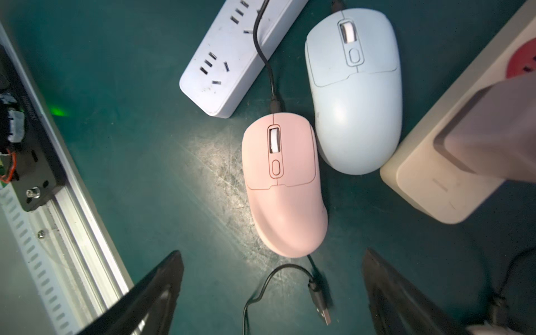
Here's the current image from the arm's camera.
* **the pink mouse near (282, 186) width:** 53 mm
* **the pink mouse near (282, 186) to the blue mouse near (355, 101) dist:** 70 mm
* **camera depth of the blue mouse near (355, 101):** 122 mm
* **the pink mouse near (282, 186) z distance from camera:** 128 mm
